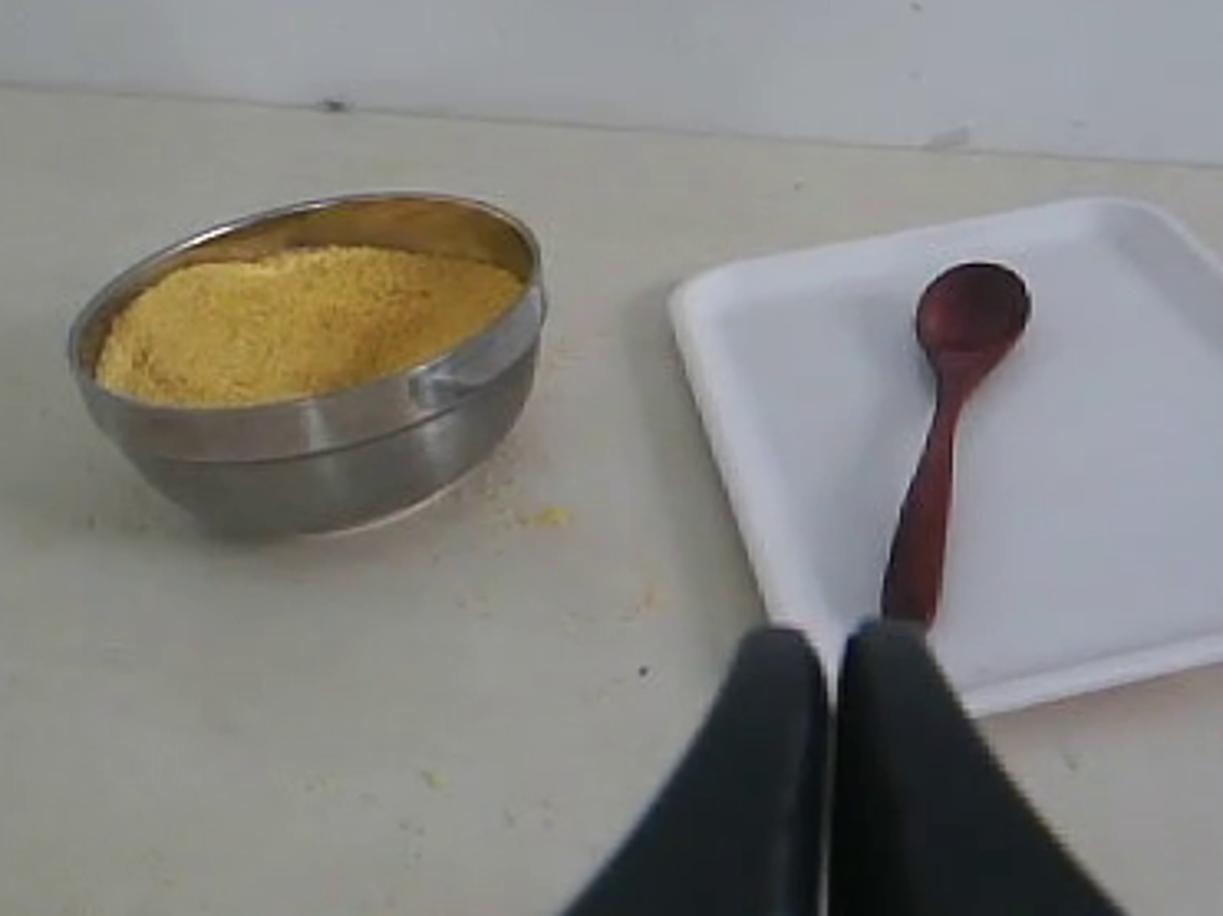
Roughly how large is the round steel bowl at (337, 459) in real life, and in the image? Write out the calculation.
Real size: about 12.7 cm
Opposite edges: (90, 412), (542, 322)
Size in pixels = sqrt((542 - 90)^2 + (412 - 322)^2) = 461 px
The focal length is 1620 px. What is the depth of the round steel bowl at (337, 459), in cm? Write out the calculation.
Depth = focal length * real size / size in pixels = 1620 * 12.7 / 461 = 44.6 cm
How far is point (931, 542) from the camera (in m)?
0.47
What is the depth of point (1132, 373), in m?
0.54
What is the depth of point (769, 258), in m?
0.62
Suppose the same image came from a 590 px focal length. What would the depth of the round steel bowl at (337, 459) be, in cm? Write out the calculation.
Depth = focal length * real size / size in pixels = 590 * 12.7 / 461 = 16.3 cm
